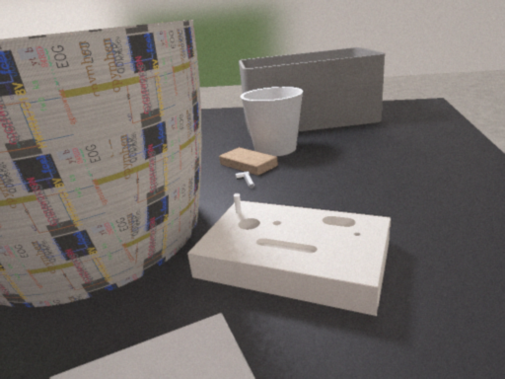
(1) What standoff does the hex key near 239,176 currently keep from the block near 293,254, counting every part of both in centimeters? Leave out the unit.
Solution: 7
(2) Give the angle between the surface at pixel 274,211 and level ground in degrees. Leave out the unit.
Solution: 0
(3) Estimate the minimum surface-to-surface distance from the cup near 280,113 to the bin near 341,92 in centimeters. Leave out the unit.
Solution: 3
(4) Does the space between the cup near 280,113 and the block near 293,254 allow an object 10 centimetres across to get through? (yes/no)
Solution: yes
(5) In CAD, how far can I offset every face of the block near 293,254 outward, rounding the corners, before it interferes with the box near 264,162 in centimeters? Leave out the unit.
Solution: 11
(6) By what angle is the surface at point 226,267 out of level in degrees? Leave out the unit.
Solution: 90
